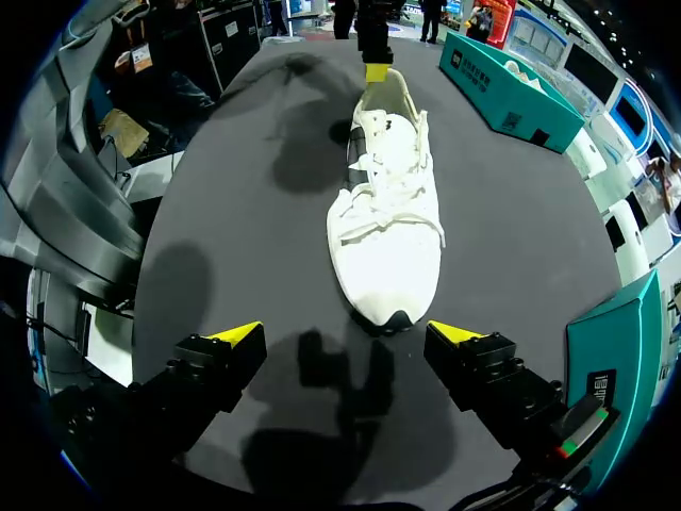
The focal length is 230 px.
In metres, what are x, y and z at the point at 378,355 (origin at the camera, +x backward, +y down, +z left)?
(-0.198, 0.106, -0.032)

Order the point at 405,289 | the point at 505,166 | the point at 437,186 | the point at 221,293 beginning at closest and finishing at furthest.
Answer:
the point at 405,289
the point at 221,293
the point at 437,186
the point at 505,166

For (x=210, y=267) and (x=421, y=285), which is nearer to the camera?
(x=421, y=285)

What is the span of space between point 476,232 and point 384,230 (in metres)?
0.158

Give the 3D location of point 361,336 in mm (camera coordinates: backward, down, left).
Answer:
(-205, 89, -15)

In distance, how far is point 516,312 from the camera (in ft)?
0.687

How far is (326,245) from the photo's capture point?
246mm

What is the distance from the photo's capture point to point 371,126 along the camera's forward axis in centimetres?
20.4

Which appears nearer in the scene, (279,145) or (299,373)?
(299,373)

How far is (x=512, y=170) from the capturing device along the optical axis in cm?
31.0

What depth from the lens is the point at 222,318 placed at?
20.8cm

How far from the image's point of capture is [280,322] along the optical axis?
21.0cm

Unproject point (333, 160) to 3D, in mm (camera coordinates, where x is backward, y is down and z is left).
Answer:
(-299, -118, 16)

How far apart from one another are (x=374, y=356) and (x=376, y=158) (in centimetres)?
18.5

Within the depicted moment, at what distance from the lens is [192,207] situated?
0.267m

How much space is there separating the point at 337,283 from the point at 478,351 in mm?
175

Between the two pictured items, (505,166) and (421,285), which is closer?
(421,285)

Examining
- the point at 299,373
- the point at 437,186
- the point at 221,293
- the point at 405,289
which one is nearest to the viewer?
the point at 405,289

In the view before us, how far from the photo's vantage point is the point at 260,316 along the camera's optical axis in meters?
0.211

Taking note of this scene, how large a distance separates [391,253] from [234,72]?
2.358 m

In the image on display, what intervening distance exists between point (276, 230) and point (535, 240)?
36.9 centimetres

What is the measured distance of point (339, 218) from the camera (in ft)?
0.661

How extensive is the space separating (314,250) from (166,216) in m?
0.243
